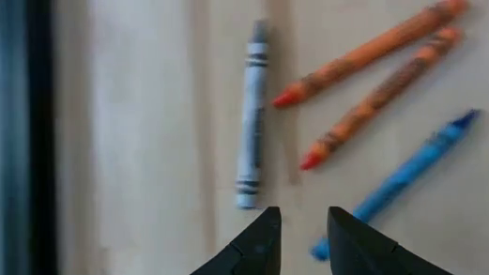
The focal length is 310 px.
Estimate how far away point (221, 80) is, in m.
0.156
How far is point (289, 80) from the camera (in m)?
0.148
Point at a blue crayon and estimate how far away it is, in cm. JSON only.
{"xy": [404, 176], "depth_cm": 13.0}
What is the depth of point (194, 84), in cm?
15.9
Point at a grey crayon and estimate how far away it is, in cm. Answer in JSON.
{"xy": [251, 116], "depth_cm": 14.5}
